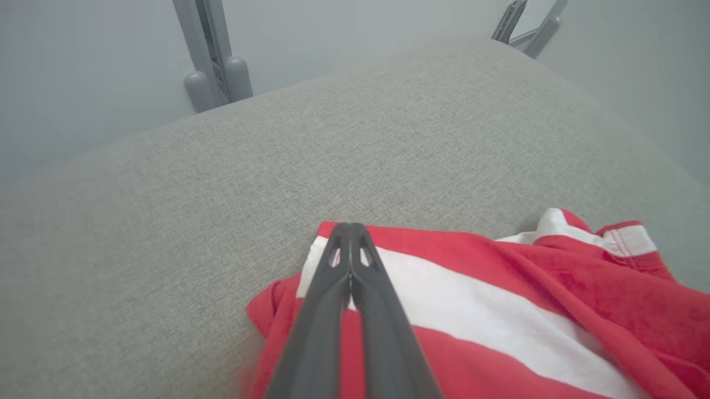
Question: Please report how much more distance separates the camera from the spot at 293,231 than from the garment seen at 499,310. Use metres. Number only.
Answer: 0.036

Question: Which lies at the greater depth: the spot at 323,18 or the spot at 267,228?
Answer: spot at 323,18

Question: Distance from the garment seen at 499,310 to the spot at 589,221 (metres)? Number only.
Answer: 0.157

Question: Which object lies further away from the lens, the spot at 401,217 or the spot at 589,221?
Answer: spot at 589,221

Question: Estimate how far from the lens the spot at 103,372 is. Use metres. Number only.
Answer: 0.119

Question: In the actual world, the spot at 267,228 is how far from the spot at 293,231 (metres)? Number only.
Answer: 0.016

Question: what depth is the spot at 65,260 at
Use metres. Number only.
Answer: 0.145

